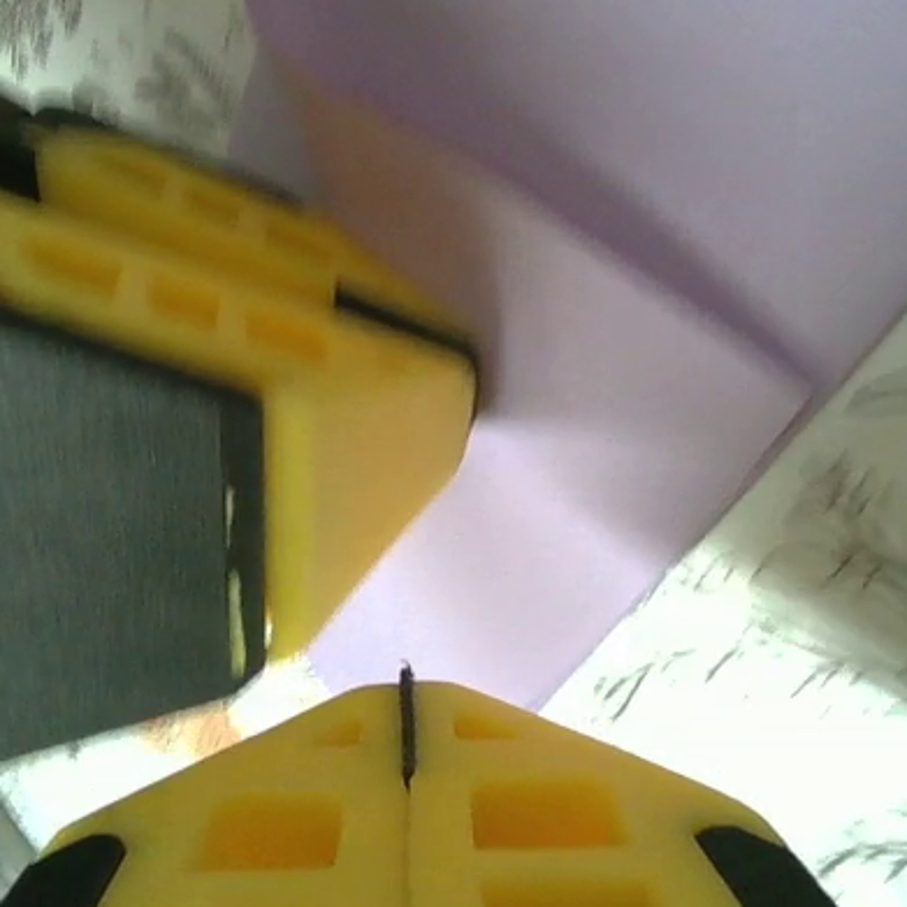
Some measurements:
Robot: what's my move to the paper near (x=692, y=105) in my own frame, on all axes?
Roughly 3.1cm to the right, 5.8cm up and 3.0cm forward.
